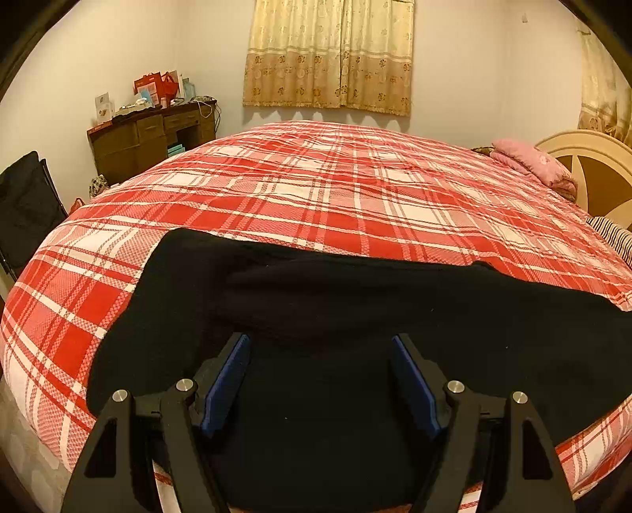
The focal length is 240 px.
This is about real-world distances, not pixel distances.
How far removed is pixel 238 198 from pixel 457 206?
0.301m

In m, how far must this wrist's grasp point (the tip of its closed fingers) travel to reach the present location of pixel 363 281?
0.042

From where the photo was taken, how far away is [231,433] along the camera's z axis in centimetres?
7.6

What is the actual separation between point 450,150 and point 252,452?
4.018ft

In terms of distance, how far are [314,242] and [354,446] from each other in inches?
5.96

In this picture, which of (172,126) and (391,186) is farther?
(172,126)

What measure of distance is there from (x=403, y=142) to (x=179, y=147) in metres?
1.731

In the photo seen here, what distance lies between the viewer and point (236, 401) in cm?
8.8

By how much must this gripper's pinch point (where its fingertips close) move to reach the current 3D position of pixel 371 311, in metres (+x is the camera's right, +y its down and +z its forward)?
(0.030, -0.013, 0.002)

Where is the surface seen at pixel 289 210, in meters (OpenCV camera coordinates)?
(-0.028, -0.061, 0.238)

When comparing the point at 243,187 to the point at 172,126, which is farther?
the point at 172,126

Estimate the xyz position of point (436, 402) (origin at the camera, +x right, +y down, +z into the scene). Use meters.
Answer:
(0.038, 0.041, 0.063)

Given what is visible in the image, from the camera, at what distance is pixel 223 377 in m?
0.076

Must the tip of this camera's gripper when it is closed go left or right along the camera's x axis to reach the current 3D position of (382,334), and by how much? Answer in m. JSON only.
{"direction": "right", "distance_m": 0.035}

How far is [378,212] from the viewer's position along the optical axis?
0.263 meters

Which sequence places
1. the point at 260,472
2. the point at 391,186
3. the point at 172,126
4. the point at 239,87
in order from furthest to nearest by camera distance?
the point at 239,87
the point at 172,126
the point at 391,186
the point at 260,472

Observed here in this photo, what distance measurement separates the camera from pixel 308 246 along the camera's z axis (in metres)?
0.189

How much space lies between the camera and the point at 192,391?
6.6 cm

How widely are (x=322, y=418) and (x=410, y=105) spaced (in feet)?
7.486

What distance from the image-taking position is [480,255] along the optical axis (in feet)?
0.694

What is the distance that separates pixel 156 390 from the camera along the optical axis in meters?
0.078

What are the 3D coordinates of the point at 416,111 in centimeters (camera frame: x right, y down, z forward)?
(85.4, -140.0, 165.3)

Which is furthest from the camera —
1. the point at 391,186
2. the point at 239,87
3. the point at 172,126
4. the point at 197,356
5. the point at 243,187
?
the point at 239,87

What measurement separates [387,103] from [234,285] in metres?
2.161

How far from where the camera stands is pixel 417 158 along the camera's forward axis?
21.97 inches

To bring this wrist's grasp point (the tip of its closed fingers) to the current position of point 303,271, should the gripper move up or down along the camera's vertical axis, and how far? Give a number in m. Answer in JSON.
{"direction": "up", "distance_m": 0.035}

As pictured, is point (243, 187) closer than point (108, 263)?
No
